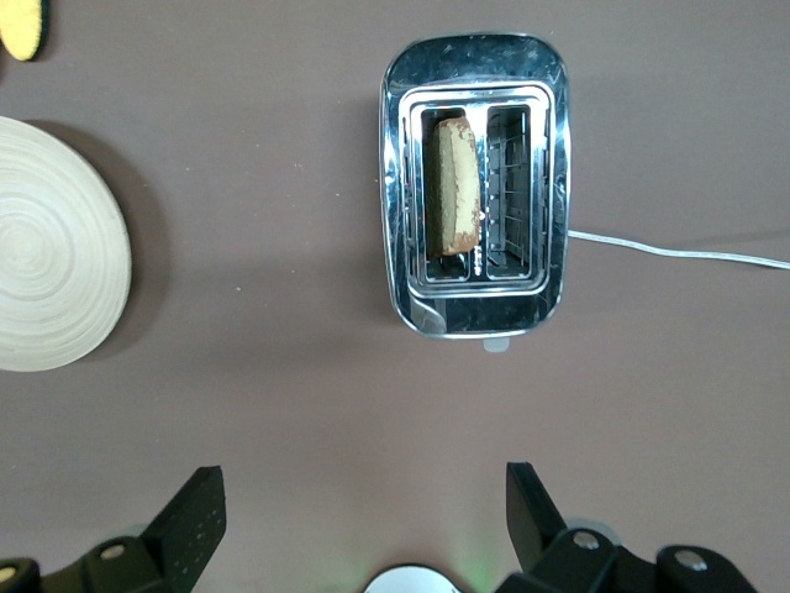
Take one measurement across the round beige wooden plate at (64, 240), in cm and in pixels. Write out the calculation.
True size ~ 25.9 cm
Opposite edges: (65, 146), (65, 363)
Size in the image = 363 - 146 = 217 px
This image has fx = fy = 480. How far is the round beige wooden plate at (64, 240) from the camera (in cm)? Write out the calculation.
Distance from the camera = focal length * true size / size in the image = 480 * 25.9 / 217 = 57.3 cm
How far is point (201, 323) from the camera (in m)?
0.611
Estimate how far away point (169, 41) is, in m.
0.537
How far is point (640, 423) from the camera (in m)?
0.625
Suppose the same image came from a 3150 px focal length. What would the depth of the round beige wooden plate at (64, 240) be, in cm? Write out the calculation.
Distance from the camera = focal length * true size / size in the image = 3150 * 25.9 / 217 = 376.0 cm
